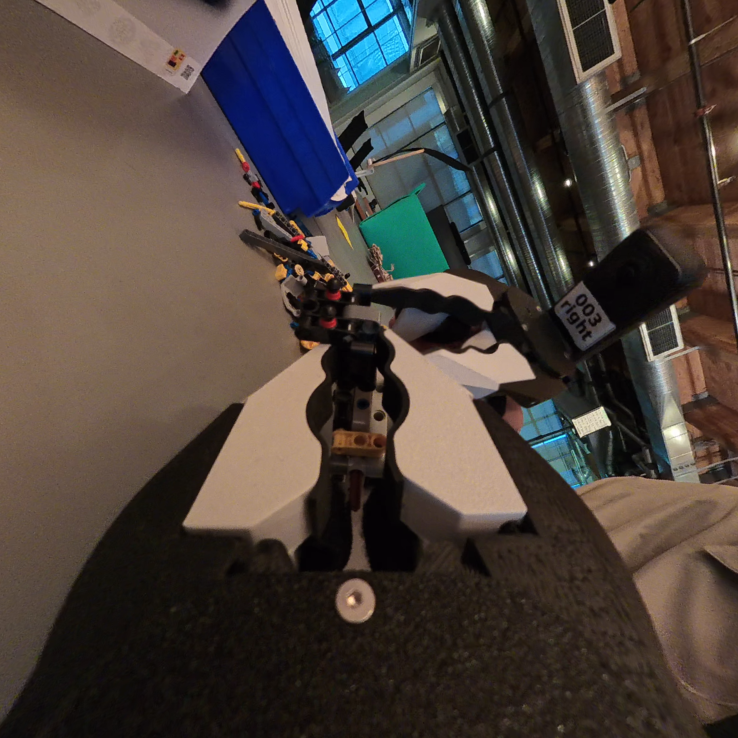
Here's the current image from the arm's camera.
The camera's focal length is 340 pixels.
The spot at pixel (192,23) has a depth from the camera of 266 mm.
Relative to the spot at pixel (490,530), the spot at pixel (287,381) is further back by 38 mm.
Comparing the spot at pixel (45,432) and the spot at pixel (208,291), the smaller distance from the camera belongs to the spot at pixel (45,432).
